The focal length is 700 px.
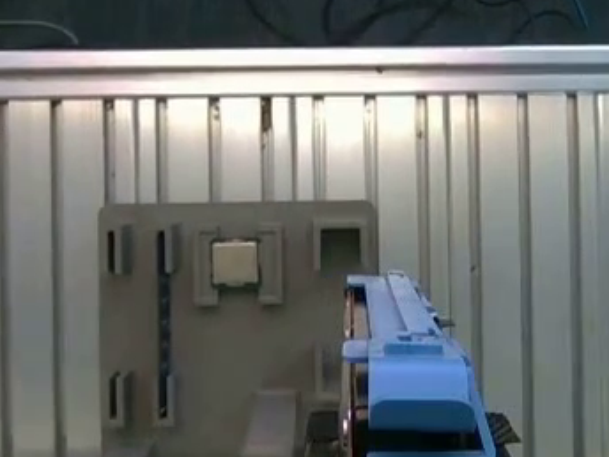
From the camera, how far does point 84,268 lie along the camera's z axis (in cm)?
54.8

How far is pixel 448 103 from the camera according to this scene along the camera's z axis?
0.54 m

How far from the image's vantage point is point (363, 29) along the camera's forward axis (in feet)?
4.46

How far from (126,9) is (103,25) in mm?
54

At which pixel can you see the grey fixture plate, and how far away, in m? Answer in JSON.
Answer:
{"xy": [236, 340], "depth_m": 0.541}

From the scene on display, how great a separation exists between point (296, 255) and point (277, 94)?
0.12 meters

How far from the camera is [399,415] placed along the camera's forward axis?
0.392 ft

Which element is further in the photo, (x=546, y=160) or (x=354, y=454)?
(x=546, y=160)

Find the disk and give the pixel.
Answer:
[356,381]

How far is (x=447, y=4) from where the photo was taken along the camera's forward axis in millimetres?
1353

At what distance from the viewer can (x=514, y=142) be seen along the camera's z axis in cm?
53.5

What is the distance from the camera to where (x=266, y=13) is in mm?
1362

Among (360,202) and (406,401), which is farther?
(360,202)

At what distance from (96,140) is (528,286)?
1.153ft

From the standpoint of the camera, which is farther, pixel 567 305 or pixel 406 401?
pixel 567 305

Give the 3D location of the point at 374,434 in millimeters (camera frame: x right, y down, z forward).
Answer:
(12, 35, 121)

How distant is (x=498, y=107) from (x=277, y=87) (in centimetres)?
17.3

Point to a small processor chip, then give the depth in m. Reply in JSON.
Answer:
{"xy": [232, 259], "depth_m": 0.525}

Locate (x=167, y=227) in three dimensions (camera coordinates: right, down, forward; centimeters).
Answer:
(-9.8, -0.1, 51.9)

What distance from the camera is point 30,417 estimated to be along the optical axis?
0.56m
